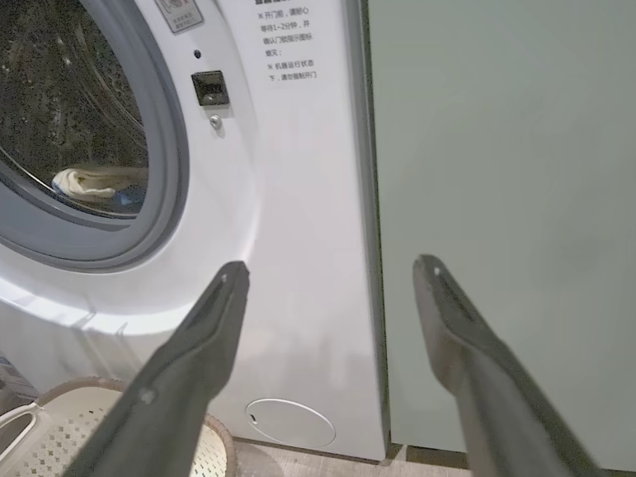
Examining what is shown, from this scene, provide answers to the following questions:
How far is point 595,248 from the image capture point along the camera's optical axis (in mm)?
258

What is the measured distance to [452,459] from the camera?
0.52m

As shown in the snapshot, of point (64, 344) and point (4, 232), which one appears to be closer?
point (4, 232)

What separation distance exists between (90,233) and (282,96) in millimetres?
321

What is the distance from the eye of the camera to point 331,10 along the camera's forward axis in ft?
0.68

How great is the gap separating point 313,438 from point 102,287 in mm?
303

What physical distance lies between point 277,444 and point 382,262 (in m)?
0.39

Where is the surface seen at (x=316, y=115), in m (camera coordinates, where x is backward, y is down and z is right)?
(-0.245, -0.076, -0.001)

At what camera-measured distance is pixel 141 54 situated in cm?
26.5

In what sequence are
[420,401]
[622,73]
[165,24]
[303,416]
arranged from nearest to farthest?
[622,73] < [165,24] < [420,401] < [303,416]

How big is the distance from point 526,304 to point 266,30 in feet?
0.86

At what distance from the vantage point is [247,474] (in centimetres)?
54.4

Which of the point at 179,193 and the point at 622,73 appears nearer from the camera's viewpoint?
the point at 622,73

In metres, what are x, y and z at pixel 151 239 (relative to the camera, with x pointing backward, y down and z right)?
(-0.376, 0.001, -0.154)

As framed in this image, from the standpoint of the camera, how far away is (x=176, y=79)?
27.3 centimetres

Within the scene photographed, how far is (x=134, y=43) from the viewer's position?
0.26 meters

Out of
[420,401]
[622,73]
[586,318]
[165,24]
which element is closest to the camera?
[622,73]

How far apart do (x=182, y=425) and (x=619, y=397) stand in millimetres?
406

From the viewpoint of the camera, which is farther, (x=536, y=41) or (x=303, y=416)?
(x=303, y=416)

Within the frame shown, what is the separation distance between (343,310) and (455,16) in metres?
0.24

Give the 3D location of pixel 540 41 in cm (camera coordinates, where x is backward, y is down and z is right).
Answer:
(-19.4, -10.0, 11.3)

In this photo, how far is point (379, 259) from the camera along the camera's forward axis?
0.32 m

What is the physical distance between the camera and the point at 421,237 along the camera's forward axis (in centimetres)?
28.2
